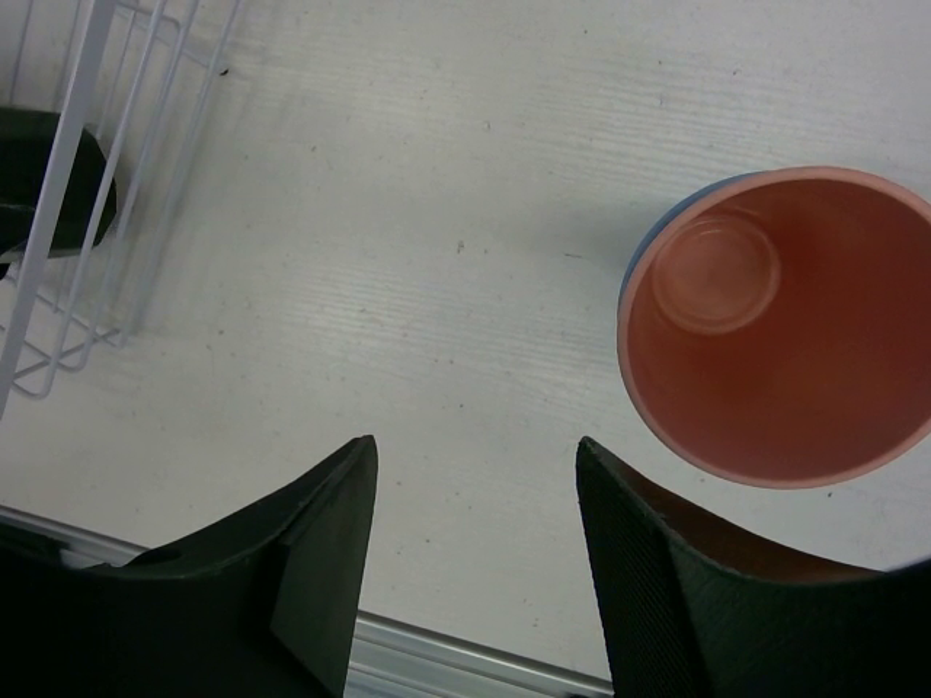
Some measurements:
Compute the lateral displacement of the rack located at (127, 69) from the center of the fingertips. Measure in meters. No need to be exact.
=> 0.21 m left
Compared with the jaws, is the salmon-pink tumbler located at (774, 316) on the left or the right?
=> right
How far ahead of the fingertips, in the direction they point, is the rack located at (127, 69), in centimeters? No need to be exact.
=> 26 cm
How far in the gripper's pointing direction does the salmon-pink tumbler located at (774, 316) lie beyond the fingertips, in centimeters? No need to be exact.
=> 10 cm
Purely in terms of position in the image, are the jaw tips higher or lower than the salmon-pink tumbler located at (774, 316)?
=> lower
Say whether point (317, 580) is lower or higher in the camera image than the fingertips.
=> lower
